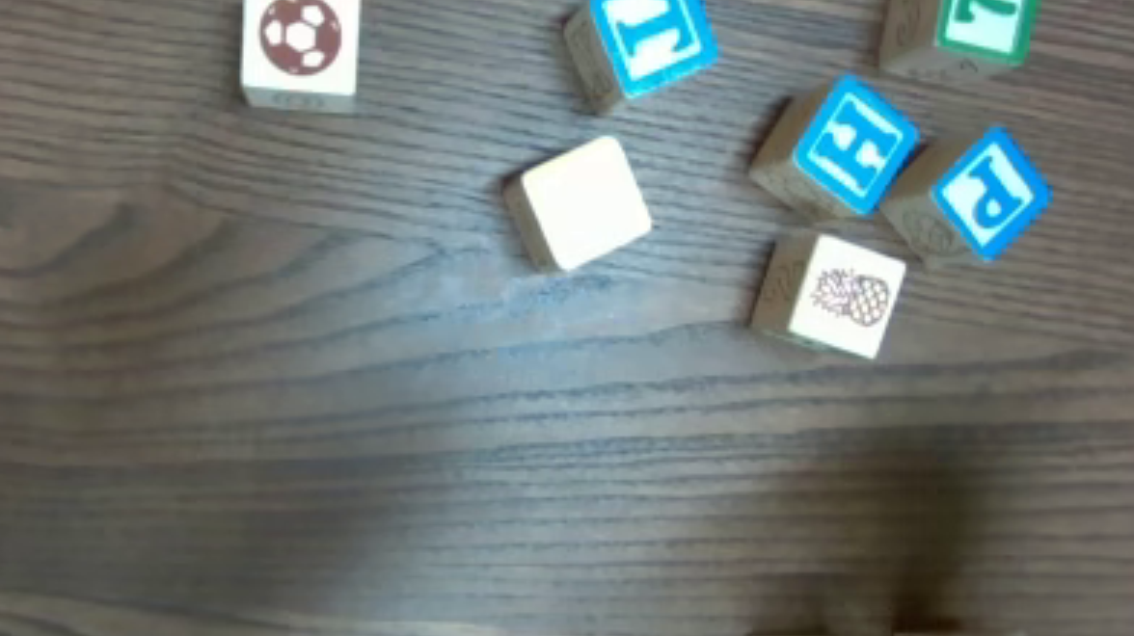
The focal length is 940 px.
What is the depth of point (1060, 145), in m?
0.315
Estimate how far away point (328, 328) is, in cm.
29.0
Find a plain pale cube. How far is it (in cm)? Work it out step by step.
Location: (574, 198)
Edges: (556, 157), (600, 254)
Size in the image = sqrt((600 - 556)**2 + (254 - 157)**2) = 107 px
Actual size ~ 3.0 cm
Depth = focal length * actual size / size in the image = 940 * 3.0 / 107 = 26.4 cm
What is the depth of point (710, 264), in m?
0.304
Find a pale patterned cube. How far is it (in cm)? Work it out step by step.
Location: (296, 10)
Edges: (244, 39), (357, 46)
Size in the image = sqrt((357 - 244)**2 + (46 - 39)**2) = 113 px
Actual size ~ 3.0 cm
Depth = focal length * actual size / size in the image = 940 * 3.0 / 113 = 25.0 cm
